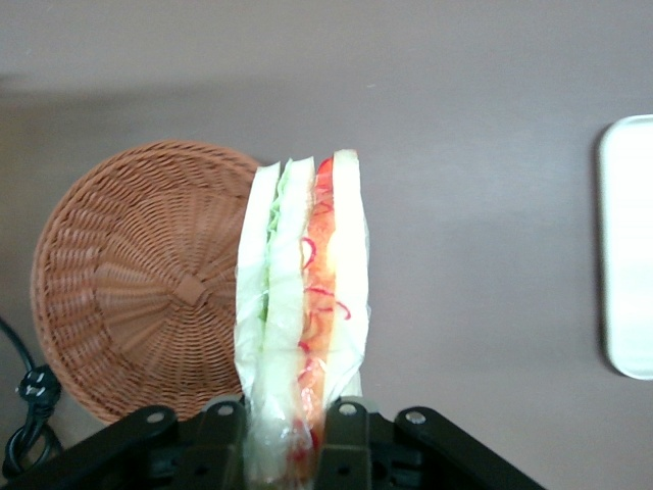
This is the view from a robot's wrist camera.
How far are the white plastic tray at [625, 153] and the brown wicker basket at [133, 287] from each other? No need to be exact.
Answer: Roughly 53 centimeters.
